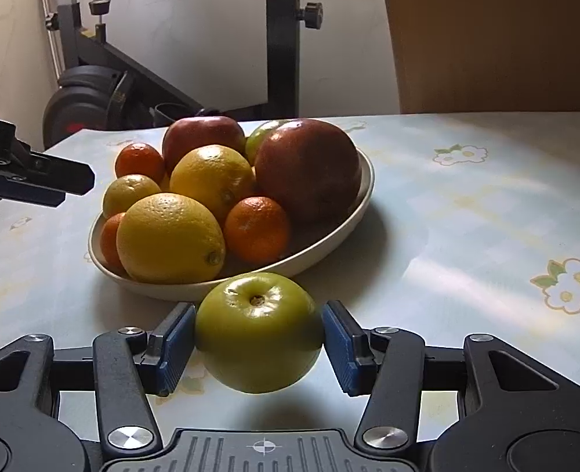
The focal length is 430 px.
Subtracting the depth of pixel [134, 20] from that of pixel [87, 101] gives -6.4 inches.
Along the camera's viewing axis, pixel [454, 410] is 5.5 inches out.
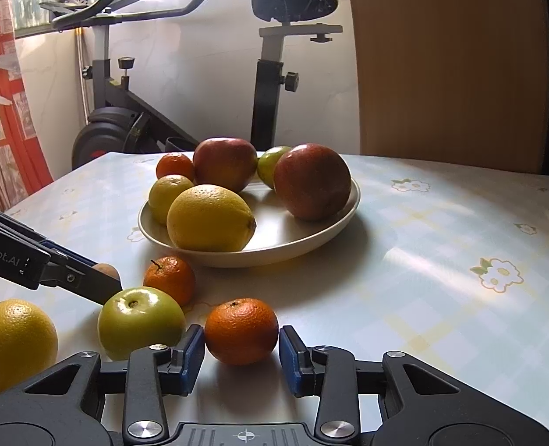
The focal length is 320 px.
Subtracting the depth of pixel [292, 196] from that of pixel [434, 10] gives 3.4 inches.
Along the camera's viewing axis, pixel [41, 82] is 39.8 inches out.
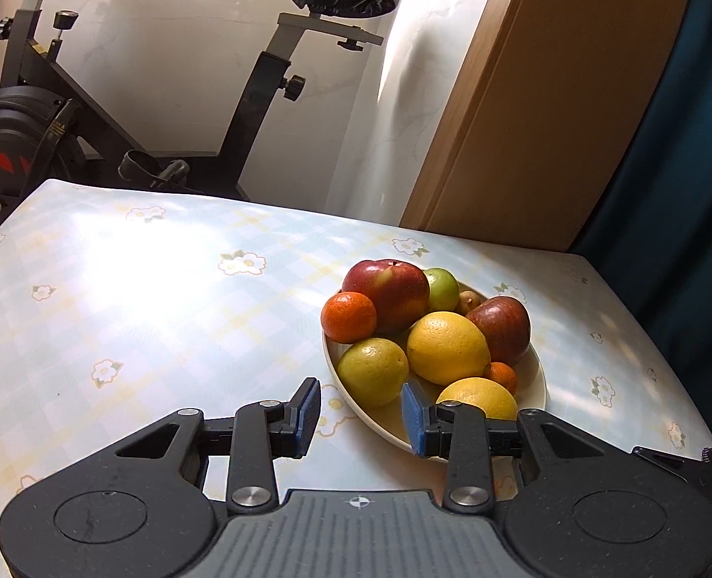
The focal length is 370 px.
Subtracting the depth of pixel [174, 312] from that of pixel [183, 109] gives 22.4 inches.
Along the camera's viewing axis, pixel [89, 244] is 11.6 inches out.
